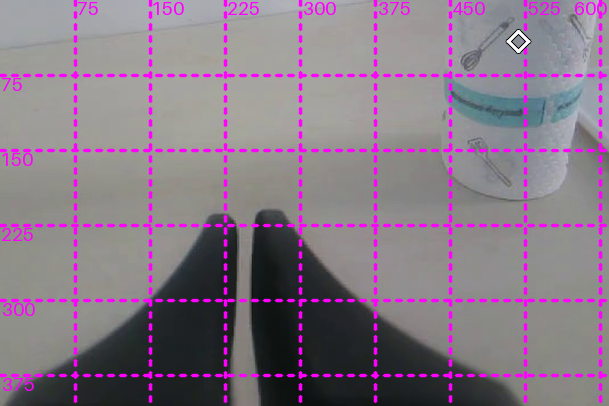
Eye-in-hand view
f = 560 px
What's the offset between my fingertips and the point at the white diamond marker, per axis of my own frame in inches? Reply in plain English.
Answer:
You'd move 6 inches to the right, 0 inches up and 8 inches forward.
